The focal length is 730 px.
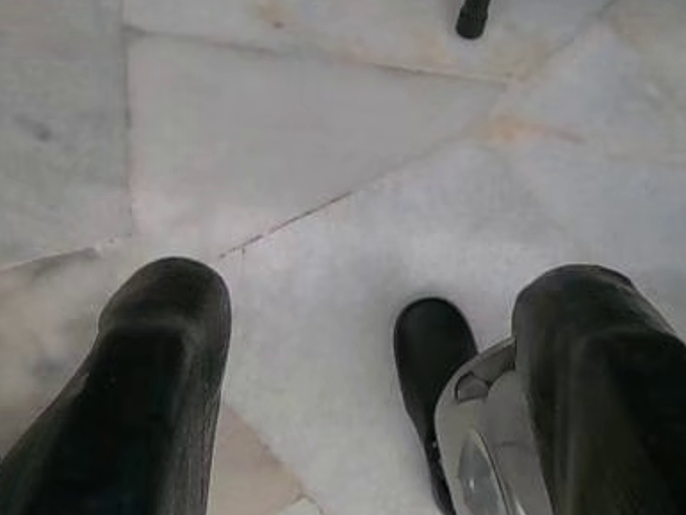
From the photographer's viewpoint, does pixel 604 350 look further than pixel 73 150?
No

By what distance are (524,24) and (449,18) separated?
0.210 feet

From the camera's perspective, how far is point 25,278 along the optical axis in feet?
2.123

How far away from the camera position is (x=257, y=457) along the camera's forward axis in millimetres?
632

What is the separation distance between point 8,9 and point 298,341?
402mm

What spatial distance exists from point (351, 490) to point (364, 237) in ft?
0.718

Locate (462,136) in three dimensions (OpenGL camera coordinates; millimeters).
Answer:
(103, 104, -628)

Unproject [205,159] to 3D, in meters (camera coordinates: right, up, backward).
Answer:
(-0.121, 0.086, -0.638)

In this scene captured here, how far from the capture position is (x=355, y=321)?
630 mm

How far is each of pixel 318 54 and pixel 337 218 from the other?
0.474 feet

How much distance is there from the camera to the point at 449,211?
2.060 ft

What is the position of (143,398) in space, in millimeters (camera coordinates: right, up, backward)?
(-19, -13, -68)

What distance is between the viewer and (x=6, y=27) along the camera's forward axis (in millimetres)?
652

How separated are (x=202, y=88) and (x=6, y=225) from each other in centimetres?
21.8

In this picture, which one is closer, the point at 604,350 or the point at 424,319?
the point at 604,350

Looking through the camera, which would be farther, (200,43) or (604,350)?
(200,43)

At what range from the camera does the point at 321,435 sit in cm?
62.9

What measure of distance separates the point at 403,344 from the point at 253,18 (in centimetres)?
31.3

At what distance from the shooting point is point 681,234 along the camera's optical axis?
0.622 metres

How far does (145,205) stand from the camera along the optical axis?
0.641 meters

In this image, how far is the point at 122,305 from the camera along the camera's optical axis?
87 mm
